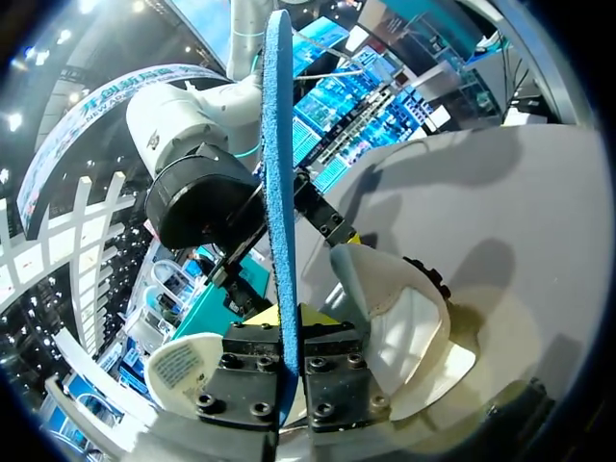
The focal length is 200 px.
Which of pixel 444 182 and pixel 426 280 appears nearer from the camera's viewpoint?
pixel 426 280

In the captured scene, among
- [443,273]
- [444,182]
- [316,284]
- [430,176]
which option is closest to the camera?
[443,273]

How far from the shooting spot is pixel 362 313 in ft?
0.274

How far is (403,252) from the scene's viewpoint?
231mm

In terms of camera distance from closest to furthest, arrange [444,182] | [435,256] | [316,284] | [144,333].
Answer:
[435,256]
[444,182]
[316,284]
[144,333]

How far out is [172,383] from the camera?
0.086 m

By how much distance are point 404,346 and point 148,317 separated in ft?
20.379

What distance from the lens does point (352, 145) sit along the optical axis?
2124 mm

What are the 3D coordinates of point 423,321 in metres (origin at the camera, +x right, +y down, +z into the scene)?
(0.058, 0.043, 0.077)

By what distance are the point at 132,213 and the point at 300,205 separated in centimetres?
737.7

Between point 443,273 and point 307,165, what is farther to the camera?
point 307,165

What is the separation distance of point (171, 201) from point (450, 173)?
0.334 metres

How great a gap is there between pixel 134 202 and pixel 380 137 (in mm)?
6588

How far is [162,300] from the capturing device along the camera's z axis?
4.330 meters

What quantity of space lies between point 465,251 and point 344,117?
231.1 centimetres

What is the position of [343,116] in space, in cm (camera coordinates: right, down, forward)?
(47.6, -128.7, 202.7)

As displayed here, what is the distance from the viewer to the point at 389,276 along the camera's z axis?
0.285 ft

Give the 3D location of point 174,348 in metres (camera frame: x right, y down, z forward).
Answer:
(-0.083, 0.077, 0.097)

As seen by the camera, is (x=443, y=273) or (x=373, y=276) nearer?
(x=373, y=276)

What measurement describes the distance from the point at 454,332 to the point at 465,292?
0.119ft

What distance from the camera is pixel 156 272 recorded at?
4.588 meters

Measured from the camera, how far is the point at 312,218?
0.504ft

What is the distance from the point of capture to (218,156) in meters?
0.149
